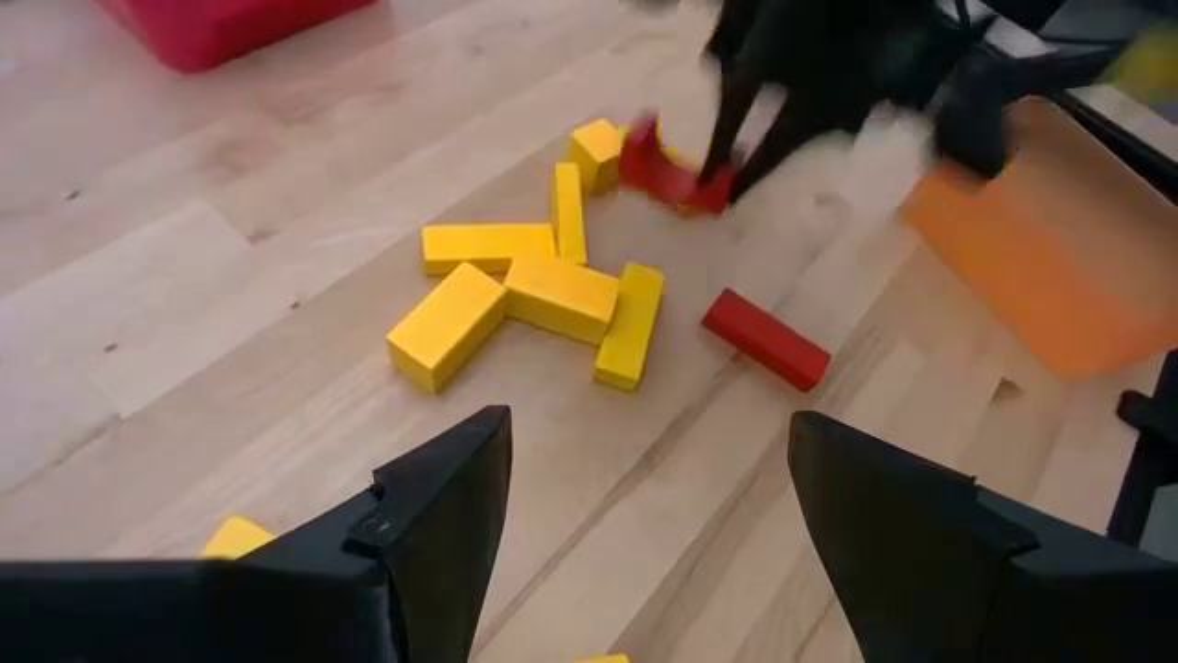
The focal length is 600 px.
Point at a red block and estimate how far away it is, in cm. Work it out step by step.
Pixel: (739, 321)
Opposite edges: (712, 304), (821, 377)
Apparent span = √((821 - 712)² + (377 - 304)²) = 131 px
Real span ≈ 7.5 cm
Distance from the camera = focal length · real span / apparent span = 600 · 7.5 / 131 = 34.4 cm
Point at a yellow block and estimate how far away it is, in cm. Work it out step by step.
Pixel: (444, 330)
Opposite edges: (405, 372), (488, 279)
Apparent span = √((488 - 405)² + (372 - 279)²) = 125 px
Real span ≈ 6.4 cm
Distance from the camera = focal length · real span / apparent span = 600 · 6.4 / 125 = 30.7 cm
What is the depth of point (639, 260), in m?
0.378
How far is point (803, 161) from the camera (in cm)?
45.2
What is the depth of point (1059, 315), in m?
0.383
